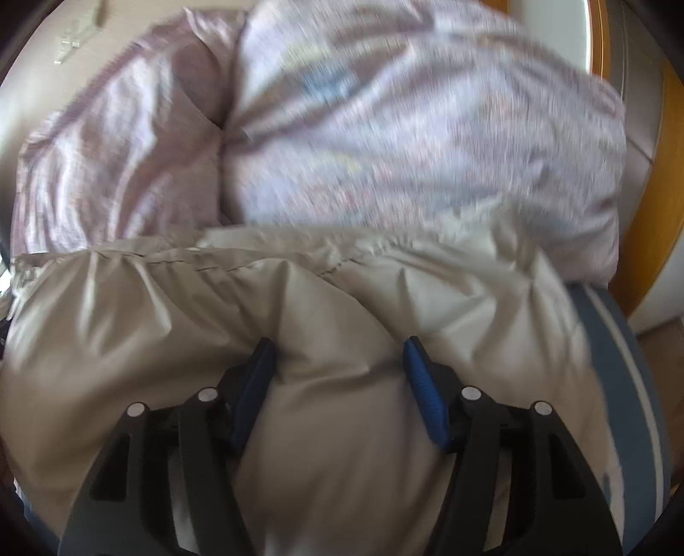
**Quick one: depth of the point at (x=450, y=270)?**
About 14.1 centimetres.

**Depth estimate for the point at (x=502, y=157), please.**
About 16.7 centimetres.

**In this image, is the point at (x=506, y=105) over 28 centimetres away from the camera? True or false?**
False.

